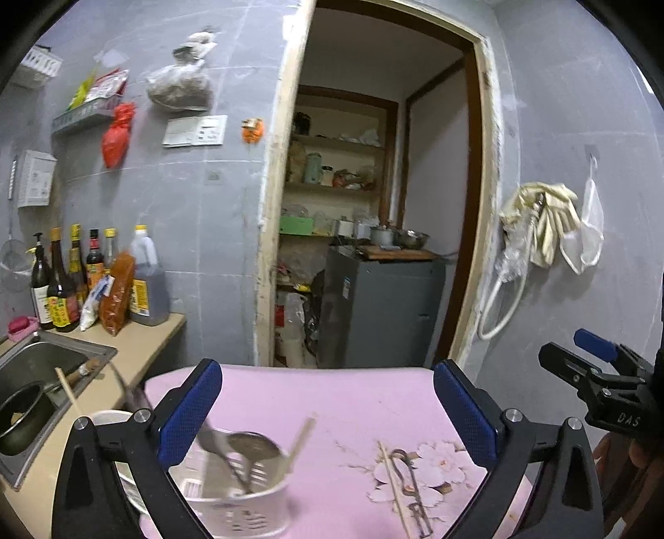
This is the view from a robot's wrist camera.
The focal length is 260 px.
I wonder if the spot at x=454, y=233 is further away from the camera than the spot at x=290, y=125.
yes
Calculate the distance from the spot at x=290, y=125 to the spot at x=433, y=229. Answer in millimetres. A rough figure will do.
1040
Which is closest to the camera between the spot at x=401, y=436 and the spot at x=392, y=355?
spot at x=401, y=436
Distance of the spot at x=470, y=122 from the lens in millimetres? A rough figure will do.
722
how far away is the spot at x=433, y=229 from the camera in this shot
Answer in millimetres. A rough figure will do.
1344
